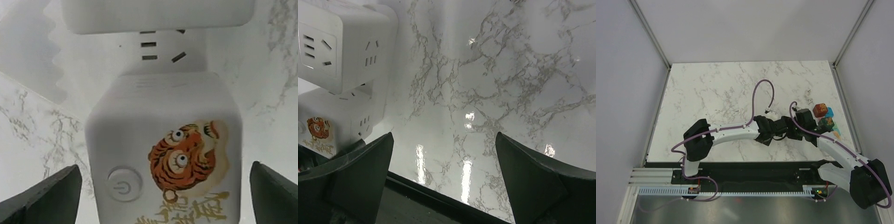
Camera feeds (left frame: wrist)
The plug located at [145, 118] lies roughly 4.1 centimetres from the fingertips.
